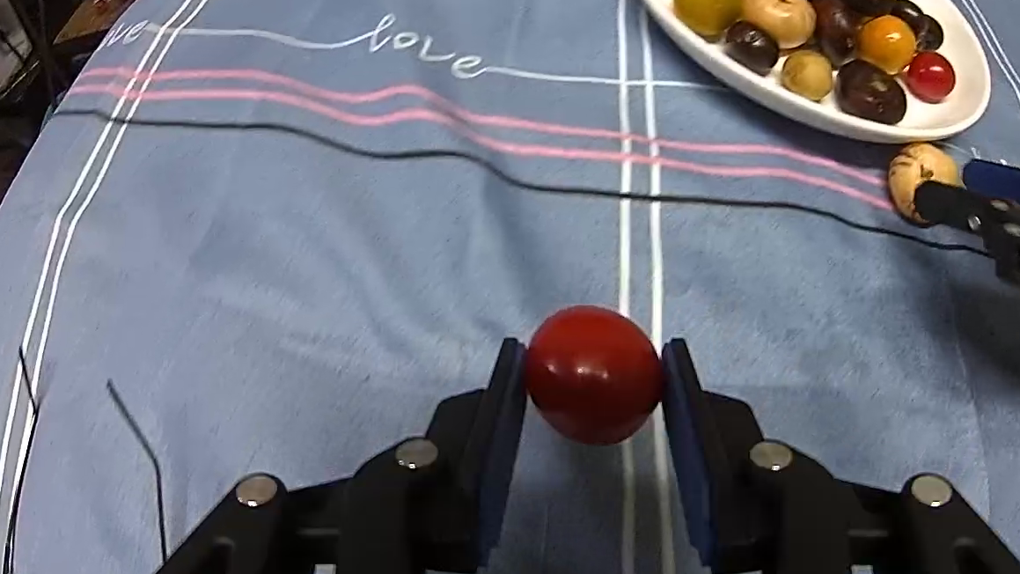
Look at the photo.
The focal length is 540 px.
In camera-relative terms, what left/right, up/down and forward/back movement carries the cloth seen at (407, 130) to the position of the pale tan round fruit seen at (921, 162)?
24.9 centimeters right, 1.3 centimeters down and 0.9 centimeters back
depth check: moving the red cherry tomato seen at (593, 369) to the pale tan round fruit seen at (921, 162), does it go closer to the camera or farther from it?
farther
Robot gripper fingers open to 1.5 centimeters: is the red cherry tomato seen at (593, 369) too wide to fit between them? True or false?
true
